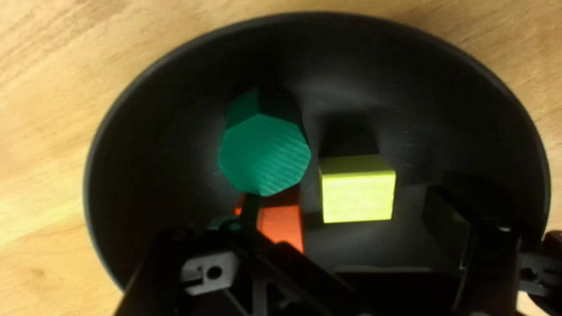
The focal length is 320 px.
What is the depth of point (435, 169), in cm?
16.0
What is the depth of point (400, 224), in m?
0.18
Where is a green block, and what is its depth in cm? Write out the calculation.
Position in the image: (264, 154)
Edges: (257, 194), (277, 91)
Size in pixels = sqrt((277 - 257)**2 + (194 - 91)**2) = 105 px
Physical size ~ 4.5 cm
Distance = focal length * physical size / size in pixels = 320 * 4.5 / 105 = 13.7 cm
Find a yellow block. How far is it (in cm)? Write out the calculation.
Position in the image: (358, 177)
Edges: (322, 190), (394, 186)
Size in pixels = sqrt((394 - 322)**2 + (190 - 186)**2) = 72 px
Physical size ~ 3.3 cm
Distance = focal length * physical size / size in pixels = 320 * 3.3 / 72 = 14.7 cm
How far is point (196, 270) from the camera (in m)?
0.11
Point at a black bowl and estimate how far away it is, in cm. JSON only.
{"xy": [398, 98], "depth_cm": 14.5}
